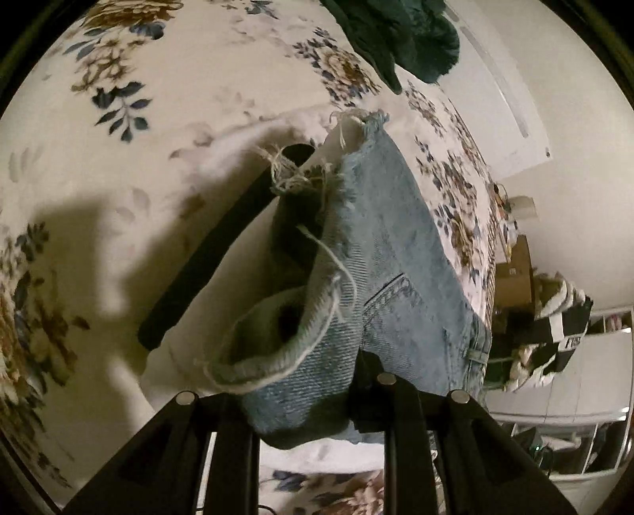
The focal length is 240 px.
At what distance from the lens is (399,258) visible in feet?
0.537

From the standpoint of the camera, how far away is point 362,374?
8.3 cm

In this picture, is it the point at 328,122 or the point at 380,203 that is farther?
the point at 328,122

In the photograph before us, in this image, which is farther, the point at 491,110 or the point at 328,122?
the point at 491,110

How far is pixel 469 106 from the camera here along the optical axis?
2.796 ft

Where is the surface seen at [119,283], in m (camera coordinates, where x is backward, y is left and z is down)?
(-0.125, 0.136, 0.011)

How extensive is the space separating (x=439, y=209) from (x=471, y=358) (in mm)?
311

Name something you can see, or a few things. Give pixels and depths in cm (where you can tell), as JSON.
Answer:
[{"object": "floral bedspread", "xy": [178, 87], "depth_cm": 15.2}, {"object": "wall", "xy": [562, 118]}, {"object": "dark green garment", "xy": [400, 35]}]

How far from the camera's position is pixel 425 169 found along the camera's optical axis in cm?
42.7

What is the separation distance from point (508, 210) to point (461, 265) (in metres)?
1.229

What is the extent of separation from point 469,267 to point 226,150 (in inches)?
21.55

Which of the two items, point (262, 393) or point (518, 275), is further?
point (518, 275)

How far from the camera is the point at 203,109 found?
16.9 centimetres

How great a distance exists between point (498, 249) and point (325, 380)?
1.571 m

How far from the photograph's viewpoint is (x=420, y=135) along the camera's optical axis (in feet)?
1.494

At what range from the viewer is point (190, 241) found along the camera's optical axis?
16.1 centimetres

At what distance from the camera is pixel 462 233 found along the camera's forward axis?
497 mm

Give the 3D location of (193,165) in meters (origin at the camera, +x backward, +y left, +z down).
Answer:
(-0.164, 0.100, -0.082)
